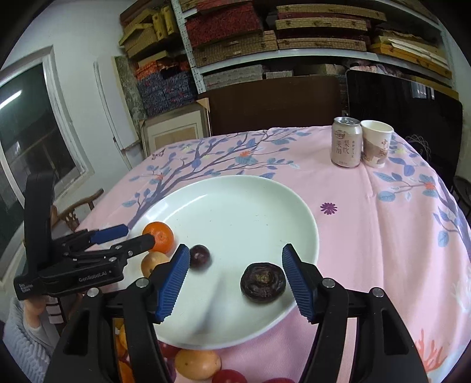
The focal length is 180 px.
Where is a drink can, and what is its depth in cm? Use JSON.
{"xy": [346, 141], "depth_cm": 27.5}
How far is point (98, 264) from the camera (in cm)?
10.8
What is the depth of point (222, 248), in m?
0.22
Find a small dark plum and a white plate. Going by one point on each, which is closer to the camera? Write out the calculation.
Small dark plum: at (199, 255), depth ≈ 19.9 cm
White plate: at (235, 206), depth ≈ 27.8 cm
Comparison: 19.9 < 27.8
Answer: small dark plum
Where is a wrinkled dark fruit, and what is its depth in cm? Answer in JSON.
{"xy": [263, 282], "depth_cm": 15.3}
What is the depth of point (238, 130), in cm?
109.8
